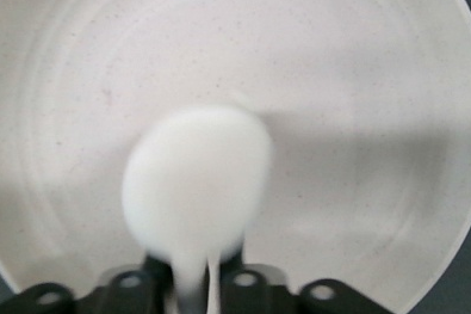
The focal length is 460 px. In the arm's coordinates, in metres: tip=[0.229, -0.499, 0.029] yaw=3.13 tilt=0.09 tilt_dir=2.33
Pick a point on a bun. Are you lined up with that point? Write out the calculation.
Bun: at (197, 179)
Spot straight below the gripper: (201, 267)
Gap right in the picture ≈ 0.000 m
Gap up in the picture ≈ 0.035 m
Picture right, in the arm's axes = (cos(yaw), sin(yaw)) = (cos(3.13), sin(3.13)) = (-1.000, 0.012)
Picture up, in the arm's axes = (-sin(yaw), cos(yaw)) = (-0.012, -1.000)
Move = gap right × picture right + gap up × picture up = 0.000 × (-1.000, 0.012) + 0.035 × (-0.012, -1.000) = (0.000, -0.035) m
New position = tip + move = (0.229, -0.499) + (0.000, -0.035) = (0.229, -0.534) m
Length of the move = √(0.000² + (-0.035)²) = 0.035 m
Lined up (within 0.02 m)? 0.035 ≥ 0.02, so no
